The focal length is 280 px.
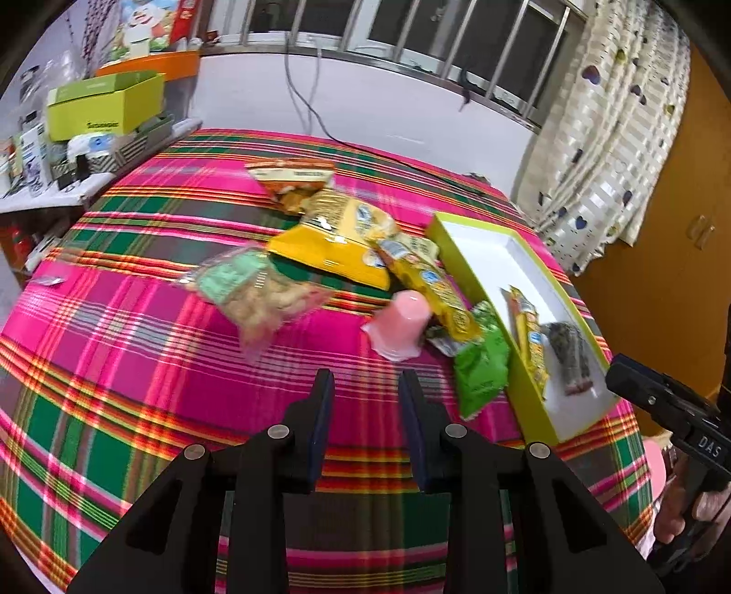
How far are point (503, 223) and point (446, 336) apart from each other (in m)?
0.38

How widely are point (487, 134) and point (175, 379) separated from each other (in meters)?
0.90

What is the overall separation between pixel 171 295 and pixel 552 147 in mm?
898

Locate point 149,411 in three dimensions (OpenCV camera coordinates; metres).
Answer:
(-0.135, 0.066, 0.130)

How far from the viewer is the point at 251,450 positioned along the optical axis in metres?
0.07

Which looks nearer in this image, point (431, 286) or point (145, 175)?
point (431, 286)

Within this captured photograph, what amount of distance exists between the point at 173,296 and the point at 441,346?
0.21 meters

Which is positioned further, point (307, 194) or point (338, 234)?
point (307, 194)

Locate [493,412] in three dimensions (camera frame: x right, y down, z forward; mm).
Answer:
(102, 84, 194)

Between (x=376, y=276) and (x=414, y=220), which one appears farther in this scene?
(x=414, y=220)

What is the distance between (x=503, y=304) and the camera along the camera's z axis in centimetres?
28.2

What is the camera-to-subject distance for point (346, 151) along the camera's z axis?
502 mm

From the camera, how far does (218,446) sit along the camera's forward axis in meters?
0.13

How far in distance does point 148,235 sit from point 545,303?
1.570 feet

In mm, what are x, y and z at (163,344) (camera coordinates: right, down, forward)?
(-142, 27, 162)

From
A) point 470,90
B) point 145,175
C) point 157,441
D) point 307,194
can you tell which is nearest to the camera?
point 157,441

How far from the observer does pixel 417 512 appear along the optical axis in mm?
135

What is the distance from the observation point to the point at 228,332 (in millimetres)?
185

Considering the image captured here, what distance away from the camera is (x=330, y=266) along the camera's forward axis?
225 mm

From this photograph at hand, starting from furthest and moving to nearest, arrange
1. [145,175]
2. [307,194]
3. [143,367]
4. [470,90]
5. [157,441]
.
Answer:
[470,90] → [145,175] → [307,194] → [143,367] → [157,441]

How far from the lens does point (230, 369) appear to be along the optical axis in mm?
168

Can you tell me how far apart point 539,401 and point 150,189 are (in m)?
0.49

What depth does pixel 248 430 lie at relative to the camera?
0.15 meters
